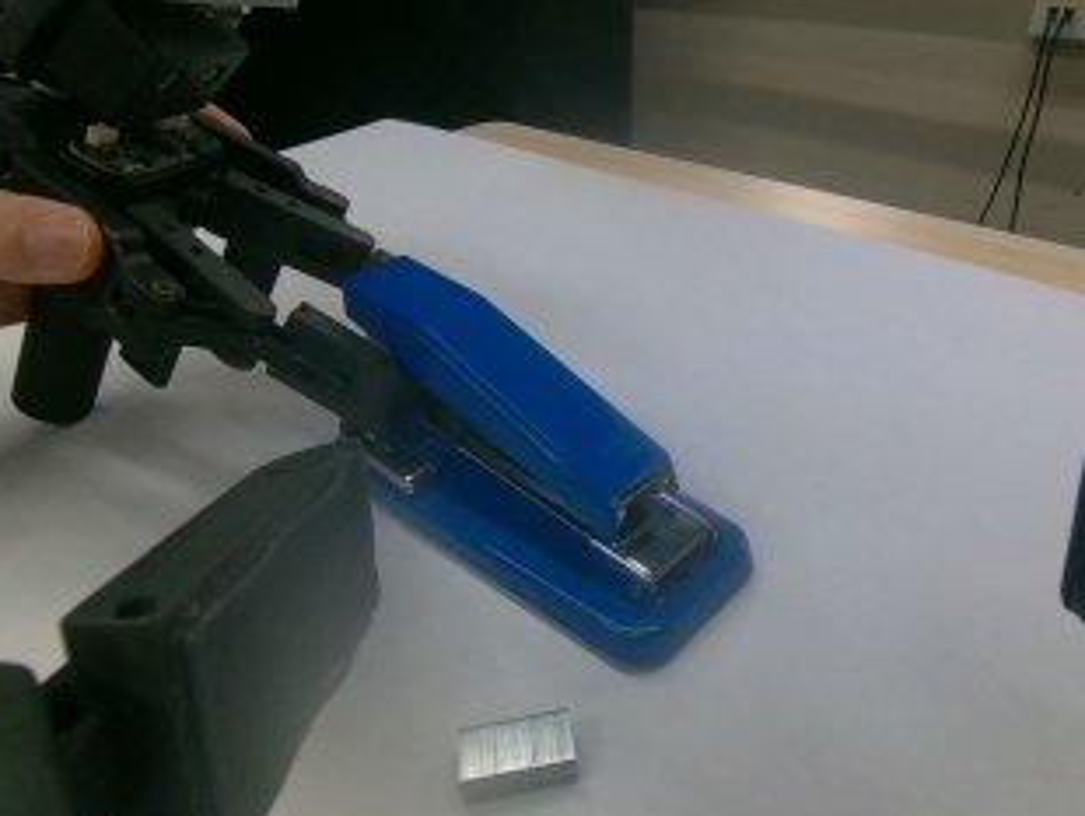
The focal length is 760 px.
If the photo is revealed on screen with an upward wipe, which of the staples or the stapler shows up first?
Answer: the staples
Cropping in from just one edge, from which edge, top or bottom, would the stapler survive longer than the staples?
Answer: bottom
